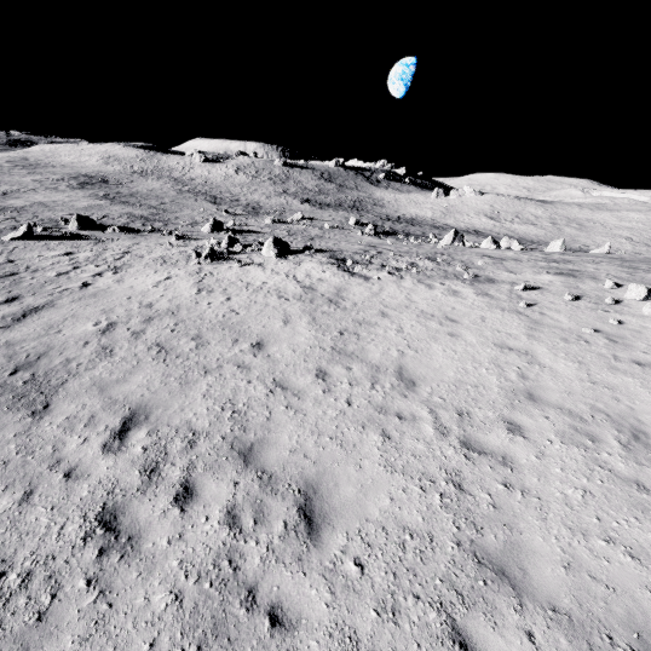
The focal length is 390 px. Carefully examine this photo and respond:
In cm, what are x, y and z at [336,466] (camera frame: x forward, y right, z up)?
(657, 19, -233)

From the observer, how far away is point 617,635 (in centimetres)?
439

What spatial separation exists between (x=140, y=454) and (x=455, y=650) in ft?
17.4

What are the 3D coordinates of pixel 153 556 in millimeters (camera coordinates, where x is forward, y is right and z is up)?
(5090, -2220, -2951)

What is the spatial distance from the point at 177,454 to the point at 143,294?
9.93m

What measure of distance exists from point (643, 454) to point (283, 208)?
5781 centimetres

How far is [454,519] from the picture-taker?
5657 mm

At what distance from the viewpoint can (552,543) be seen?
5.35 m

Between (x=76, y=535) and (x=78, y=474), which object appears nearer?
(x=76, y=535)

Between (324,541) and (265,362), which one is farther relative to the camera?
(265,362)

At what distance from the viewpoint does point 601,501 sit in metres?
5.89

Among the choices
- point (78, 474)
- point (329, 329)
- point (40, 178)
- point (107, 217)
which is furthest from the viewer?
point (40, 178)

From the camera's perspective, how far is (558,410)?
7.79 metres

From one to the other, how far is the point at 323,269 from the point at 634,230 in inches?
2610

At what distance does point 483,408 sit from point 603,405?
2322 mm

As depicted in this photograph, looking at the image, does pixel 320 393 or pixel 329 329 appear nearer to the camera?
pixel 320 393

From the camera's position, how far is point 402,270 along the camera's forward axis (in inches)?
715

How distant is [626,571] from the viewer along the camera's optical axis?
499cm

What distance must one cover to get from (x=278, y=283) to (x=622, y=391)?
11.9 metres

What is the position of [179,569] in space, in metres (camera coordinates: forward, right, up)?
(4.95, -1.82, -3.02)

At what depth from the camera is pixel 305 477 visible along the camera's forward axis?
20.9 feet

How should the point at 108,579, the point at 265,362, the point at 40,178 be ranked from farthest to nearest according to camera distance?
the point at 40,178, the point at 265,362, the point at 108,579

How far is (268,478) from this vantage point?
6.33 m
